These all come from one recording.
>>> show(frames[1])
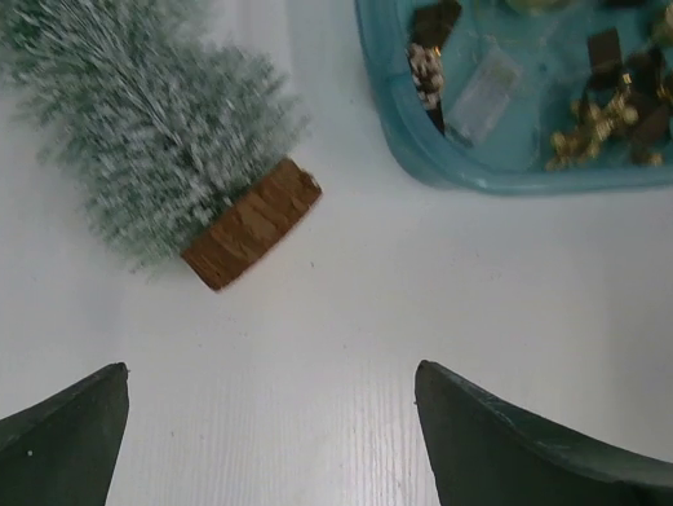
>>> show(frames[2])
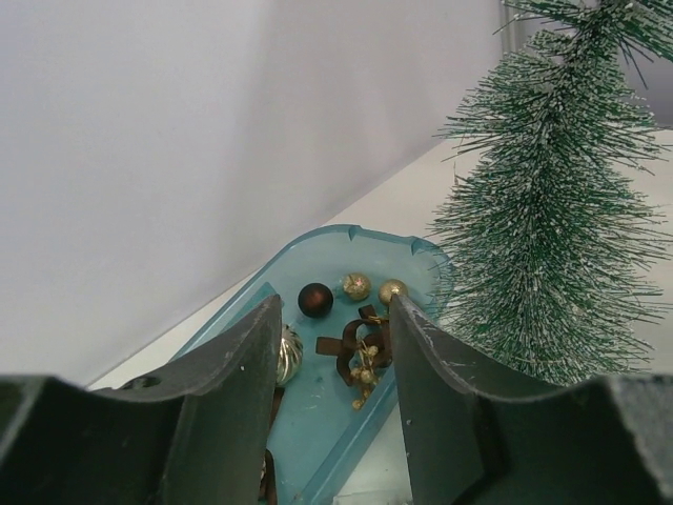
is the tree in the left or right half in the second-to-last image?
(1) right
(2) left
2
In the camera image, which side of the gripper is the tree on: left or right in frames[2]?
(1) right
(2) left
1
